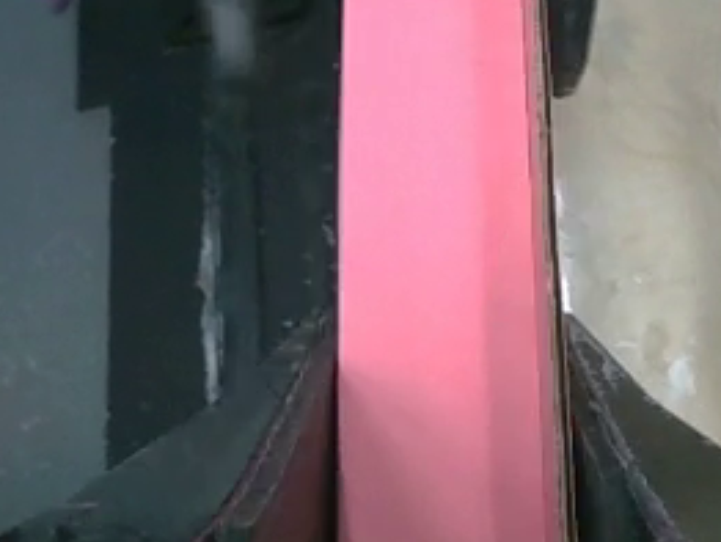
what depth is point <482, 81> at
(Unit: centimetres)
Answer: About 13.1 centimetres.
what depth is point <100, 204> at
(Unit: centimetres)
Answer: About 47.5 centimetres.
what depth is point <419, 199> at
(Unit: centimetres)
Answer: About 12.8 centimetres.
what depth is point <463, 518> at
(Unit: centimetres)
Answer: About 11.7 centimetres.
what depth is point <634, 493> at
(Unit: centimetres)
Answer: About 8.4 centimetres.
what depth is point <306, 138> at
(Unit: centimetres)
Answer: About 44.6 centimetres.
